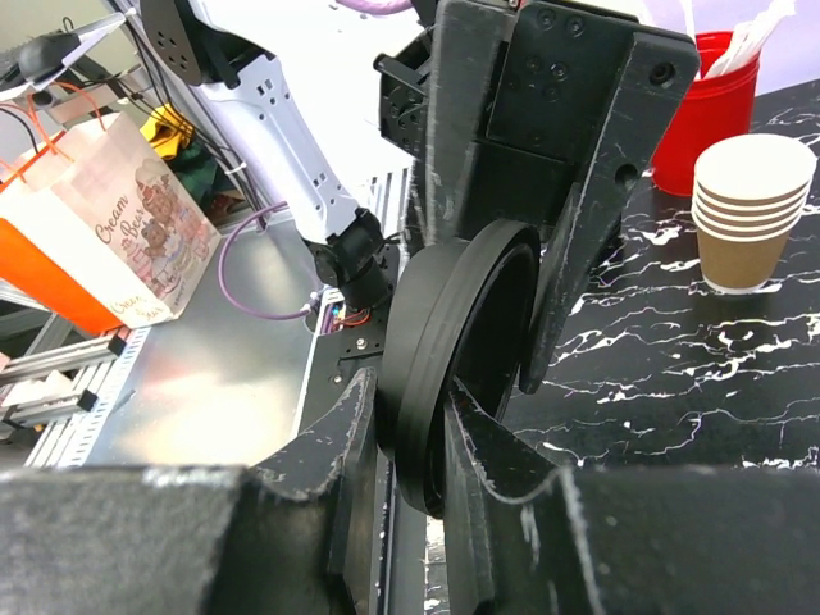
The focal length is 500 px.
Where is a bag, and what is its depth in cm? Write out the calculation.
Location: (106, 240)
Edge pixels: (26, 293), (175, 179)
Apparent size = sqrt((175 - 26)^2 + (293 - 179)^2) = 188 px
Actual size ≈ 29.9 cm
Depth = focal length * actual size / apparent size = 500 * 29.9 / 188 = 79.5 cm
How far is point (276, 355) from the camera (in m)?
0.697
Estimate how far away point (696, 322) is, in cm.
51.1
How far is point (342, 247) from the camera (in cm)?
57.8
